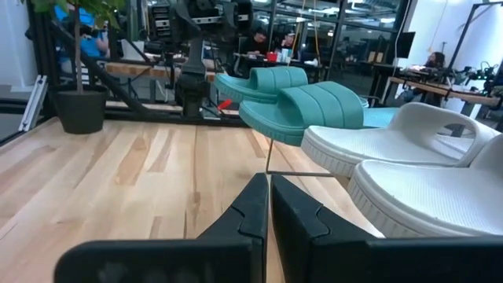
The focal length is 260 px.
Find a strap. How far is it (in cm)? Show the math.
Pixel: (273, 79)
Endpoints: (249, 80), (307, 80)
Span in the image = 307 - 249 = 58 px
Actual span ~ 8.7 cm
Distance = focal length * actual span / span in the image = 260 * 8.7 / 58 = 39.0 cm
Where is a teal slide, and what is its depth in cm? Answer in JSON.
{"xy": [322, 103], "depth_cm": 30.1}
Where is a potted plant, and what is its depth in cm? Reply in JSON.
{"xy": [79, 98], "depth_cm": 56.1}
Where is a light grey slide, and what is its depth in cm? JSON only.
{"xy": [418, 200], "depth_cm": 15.9}
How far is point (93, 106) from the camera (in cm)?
58.7
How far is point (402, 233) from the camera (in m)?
0.153
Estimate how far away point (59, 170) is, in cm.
45.2
